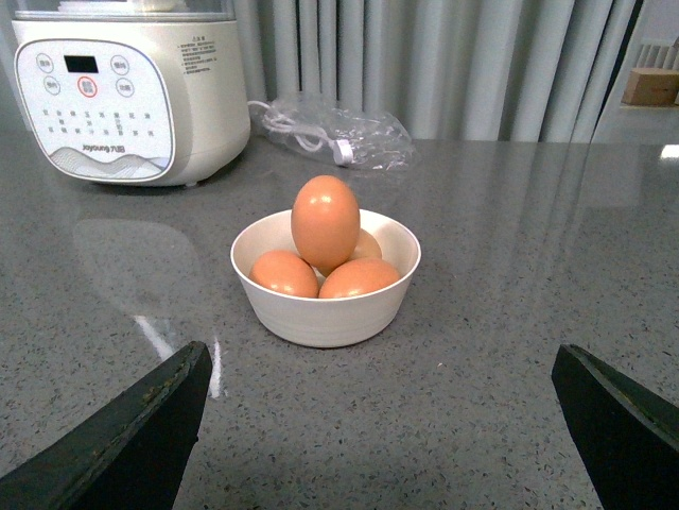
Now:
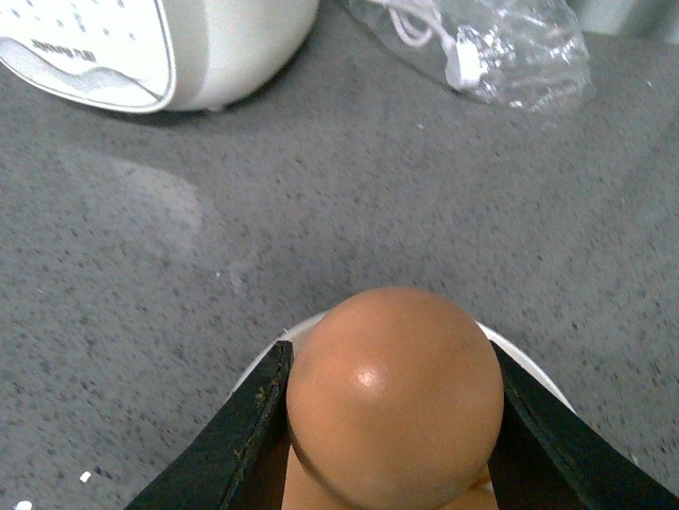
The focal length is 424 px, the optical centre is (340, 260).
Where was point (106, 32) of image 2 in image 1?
[135, 133]
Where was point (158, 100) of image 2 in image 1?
[162, 170]
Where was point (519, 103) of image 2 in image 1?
[378, 166]
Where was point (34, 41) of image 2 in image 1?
[84, 146]
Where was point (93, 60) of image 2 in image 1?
[123, 151]
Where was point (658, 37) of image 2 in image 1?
[458, 138]
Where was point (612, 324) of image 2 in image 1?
[438, 236]
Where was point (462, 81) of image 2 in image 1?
[343, 157]
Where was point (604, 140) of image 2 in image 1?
[430, 177]
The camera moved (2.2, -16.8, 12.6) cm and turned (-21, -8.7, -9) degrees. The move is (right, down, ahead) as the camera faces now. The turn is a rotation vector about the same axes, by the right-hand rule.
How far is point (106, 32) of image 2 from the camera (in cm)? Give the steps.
Match in image 1: (135, 133)
Lens distortion: small
With the camera's turn undone = (135, 133) rotated by (21, 8.7, 9) degrees = (214, -84)
Parallax in y = -84 - 32 = -116 px
Pixels from centre = -84 - 260 = -344 px
Depth = (focal length × move down - pixels from centre × move ahead) / parallax = (424 × (-16.8) - (-344) × 12.6) / (-116) = (-7123.2 - (-4334.4)) / (-116) = -2788.8 / (-116) = 24.0 cm
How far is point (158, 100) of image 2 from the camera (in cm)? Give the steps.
Match in image 1: (162, 170)
Lens distortion: small
With the camera's turn undone = (162, 170) rotated by (21, 8.7, 9) degrees = (242, -31)
Parallax in y = -31 - 100 = -131 px
Pixels from centre = -31 - 260 = -291 px
Depth = (focal length × move down - pixels from centre × move ahead) / parallax = (424 × (-16.8) - (-291) × 12.6) / (-131) = (-7123.2 - (-3666.6)) / (-131) = -3456.6 / (-131) = 26.4 cm
